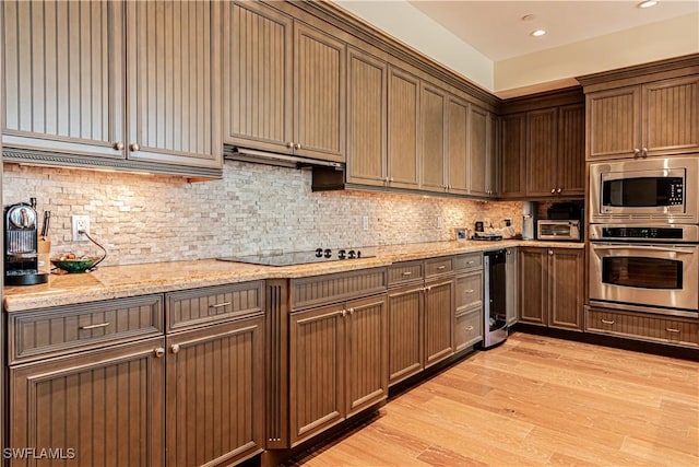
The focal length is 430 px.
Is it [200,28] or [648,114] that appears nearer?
[200,28]

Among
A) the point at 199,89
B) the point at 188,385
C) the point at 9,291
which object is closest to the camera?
the point at 9,291

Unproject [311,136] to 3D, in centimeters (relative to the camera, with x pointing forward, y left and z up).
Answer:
(270, 24, 61)

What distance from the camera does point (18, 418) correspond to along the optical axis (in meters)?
1.33

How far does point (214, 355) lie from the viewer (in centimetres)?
182

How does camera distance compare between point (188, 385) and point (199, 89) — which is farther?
point (199, 89)

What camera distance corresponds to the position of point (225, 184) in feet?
8.46

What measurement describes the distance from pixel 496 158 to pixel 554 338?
2.09m

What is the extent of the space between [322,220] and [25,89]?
200 cm

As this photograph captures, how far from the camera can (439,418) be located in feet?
8.54

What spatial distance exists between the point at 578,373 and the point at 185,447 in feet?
9.81

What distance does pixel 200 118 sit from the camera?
6.88 feet

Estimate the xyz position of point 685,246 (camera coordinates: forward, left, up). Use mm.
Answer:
(3693, -2895, -113)

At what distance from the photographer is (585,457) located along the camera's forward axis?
7.13 ft

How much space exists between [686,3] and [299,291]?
12.6 ft

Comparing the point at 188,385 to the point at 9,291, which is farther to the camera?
the point at 188,385

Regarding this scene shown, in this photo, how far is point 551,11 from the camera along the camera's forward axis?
355 cm

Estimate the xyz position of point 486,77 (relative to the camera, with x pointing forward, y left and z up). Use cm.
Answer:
(455, -146, 166)

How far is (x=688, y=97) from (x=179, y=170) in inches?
165

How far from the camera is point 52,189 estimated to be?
192 cm

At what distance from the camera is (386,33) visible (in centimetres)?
313

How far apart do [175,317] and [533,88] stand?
167 inches

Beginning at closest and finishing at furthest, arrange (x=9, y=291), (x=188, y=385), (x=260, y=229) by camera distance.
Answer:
1. (x=9, y=291)
2. (x=188, y=385)
3. (x=260, y=229)
